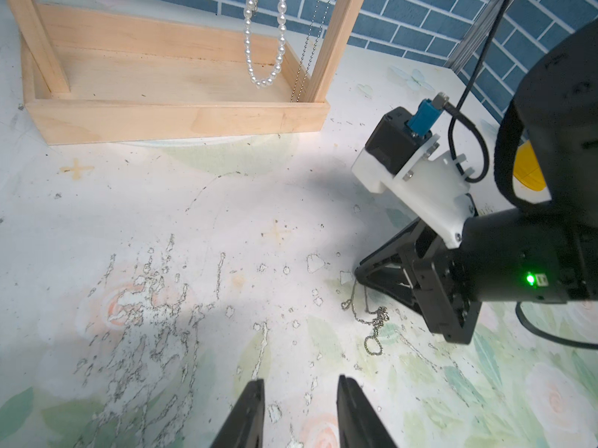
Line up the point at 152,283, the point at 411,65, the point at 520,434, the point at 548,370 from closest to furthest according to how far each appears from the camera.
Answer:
1. the point at 152,283
2. the point at 520,434
3. the point at 548,370
4. the point at 411,65

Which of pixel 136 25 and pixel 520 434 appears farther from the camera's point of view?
pixel 136 25

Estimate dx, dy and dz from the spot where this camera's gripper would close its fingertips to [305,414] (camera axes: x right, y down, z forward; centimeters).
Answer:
(0.4, 7.6, 8.6)

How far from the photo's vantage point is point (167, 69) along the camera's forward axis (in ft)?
1.070

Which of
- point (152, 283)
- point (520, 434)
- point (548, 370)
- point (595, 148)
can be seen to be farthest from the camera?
point (548, 370)

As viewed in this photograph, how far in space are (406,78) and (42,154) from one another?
62.8 centimetres

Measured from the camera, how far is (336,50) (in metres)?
0.291

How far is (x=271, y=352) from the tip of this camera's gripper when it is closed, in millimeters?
111

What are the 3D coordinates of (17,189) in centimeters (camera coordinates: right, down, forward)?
(-22.0, -2.5, 19.9)

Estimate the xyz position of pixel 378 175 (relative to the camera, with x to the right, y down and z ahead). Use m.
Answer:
(0.056, -0.031, 0.177)

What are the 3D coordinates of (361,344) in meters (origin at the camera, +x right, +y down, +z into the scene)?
(0.056, 0.102, 0.220)

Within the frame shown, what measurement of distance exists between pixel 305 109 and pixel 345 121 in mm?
101

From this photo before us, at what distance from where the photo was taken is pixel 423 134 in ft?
0.577

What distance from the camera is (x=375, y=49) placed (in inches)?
24.81

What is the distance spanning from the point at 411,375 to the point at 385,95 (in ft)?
1.487

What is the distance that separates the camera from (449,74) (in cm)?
68.3

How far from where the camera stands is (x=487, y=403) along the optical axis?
230mm

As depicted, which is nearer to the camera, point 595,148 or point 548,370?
point 595,148

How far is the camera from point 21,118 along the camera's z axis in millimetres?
233

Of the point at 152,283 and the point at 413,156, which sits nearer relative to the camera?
the point at 413,156

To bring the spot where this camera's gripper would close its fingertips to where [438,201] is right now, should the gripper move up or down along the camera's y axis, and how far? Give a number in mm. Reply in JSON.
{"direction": "up", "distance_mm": 70}

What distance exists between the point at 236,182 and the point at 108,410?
199mm

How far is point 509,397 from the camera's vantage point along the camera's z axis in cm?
24.1

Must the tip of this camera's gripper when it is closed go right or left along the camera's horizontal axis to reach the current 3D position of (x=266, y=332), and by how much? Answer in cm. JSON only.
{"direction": "left", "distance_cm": 2.8}

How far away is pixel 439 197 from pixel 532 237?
2.07 inches

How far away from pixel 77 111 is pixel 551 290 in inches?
13.87

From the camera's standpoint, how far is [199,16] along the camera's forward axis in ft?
1.396
